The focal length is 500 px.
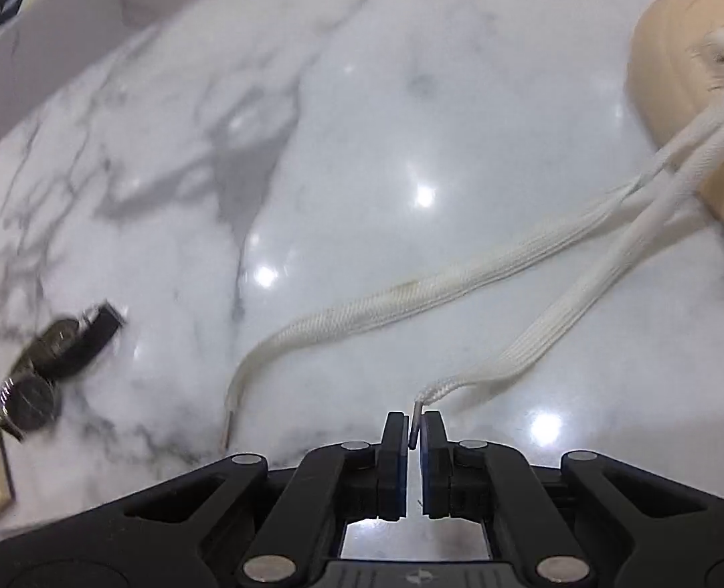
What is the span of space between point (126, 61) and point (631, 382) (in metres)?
0.493

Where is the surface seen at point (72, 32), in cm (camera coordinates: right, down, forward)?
(-86.6, -75.6, 113.2)

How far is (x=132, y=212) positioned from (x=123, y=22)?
1.267m

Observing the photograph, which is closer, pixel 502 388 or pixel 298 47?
pixel 502 388

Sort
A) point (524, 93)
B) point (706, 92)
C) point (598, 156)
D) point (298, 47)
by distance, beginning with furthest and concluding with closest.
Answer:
point (298, 47), point (524, 93), point (598, 156), point (706, 92)

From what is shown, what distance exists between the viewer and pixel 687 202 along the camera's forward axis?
212mm

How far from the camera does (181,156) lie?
1.059 ft

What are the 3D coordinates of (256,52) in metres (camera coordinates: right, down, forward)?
(-0.086, -0.186, 0.351)

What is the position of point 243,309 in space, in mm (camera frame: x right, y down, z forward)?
(-62, 8, 257)

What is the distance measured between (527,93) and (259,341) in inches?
8.08

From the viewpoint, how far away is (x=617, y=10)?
10.99 inches

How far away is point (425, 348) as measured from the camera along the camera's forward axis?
0.222m

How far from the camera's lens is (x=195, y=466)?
23.0 centimetres

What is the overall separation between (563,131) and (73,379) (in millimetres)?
327

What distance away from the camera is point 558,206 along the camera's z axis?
23.2 cm

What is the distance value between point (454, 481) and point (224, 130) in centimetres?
28.8

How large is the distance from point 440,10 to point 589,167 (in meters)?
0.174

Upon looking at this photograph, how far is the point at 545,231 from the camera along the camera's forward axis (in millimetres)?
225

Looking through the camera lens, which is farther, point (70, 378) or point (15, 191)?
point (15, 191)

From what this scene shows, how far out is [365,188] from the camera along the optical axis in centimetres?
26.7

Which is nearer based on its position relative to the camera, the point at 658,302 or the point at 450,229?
the point at 658,302

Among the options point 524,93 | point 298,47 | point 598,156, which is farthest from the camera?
point 298,47

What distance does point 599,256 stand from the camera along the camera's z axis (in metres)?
0.214
